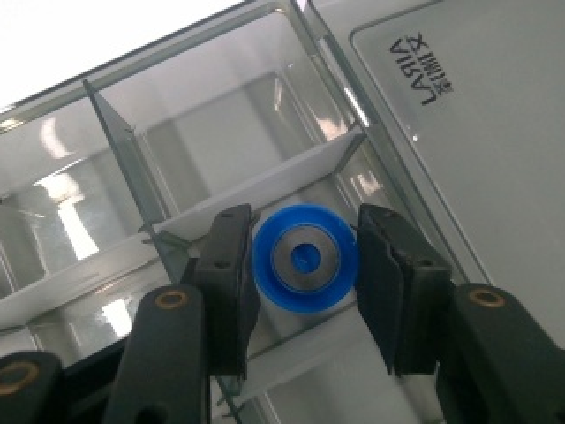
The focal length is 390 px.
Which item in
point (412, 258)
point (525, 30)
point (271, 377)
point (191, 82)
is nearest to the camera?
point (412, 258)

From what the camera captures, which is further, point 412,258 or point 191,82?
point 191,82

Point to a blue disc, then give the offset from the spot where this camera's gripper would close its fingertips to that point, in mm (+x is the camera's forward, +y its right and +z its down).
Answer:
(304, 257), offset (-22, 0, 4)

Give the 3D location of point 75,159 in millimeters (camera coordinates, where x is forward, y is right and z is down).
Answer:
(142, -78, -20)

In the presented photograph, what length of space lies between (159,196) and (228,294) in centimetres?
8.3

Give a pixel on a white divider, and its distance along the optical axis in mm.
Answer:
(203, 216), 98 mm

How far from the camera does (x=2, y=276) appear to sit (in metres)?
0.136

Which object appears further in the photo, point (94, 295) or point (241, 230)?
point (94, 295)

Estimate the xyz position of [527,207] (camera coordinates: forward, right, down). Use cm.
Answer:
(14.1, 8.9, -0.2)

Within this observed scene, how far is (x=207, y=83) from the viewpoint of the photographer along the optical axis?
137 millimetres

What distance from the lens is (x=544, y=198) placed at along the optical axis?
14.2cm

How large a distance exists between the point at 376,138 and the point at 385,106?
0.092ft

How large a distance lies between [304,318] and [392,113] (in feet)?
0.257

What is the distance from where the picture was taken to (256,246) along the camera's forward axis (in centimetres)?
9.0

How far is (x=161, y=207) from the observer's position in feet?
0.452

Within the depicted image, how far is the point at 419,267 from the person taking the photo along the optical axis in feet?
0.227

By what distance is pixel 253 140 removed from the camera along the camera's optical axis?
147 millimetres

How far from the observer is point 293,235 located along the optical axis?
0.089m

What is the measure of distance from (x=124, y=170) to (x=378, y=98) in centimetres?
8.6
